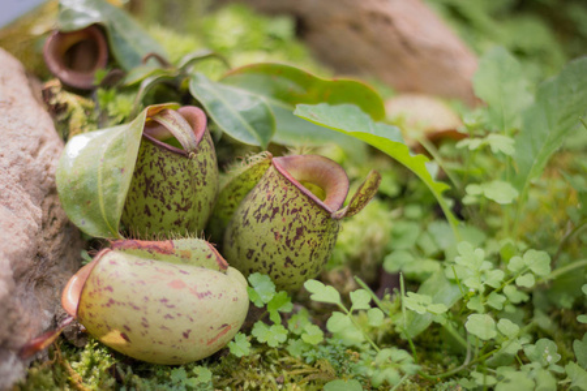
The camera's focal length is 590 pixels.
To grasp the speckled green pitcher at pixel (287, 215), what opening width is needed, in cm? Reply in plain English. The width of the speckled green pitcher at pixel (287, 215) is 5.4 centimetres.
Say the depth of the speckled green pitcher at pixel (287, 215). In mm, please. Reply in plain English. Measured from the camera, the speckled green pitcher at pixel (287, 215) is 247 millimetres away.
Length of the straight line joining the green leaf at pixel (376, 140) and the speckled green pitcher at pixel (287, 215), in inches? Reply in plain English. In the real scene, the green leaf at pixel (376, 140) and the speckled green pitcher at pixel (287, 215) are separated by 2.2 inches, point to point.
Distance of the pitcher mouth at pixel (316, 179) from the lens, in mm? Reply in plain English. The range from the camera to the pitcher mouth at pixel (316, 179) is 260 millimetres.
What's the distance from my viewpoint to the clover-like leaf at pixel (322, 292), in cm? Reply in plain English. The camera is separated from the clover-like leaf at pixel (322, 292) by 24.1 centimetres.
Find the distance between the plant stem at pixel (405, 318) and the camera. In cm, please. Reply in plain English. The plant stem at pixel (405, 318) appears at a camera distance of 25.2 centimetres.
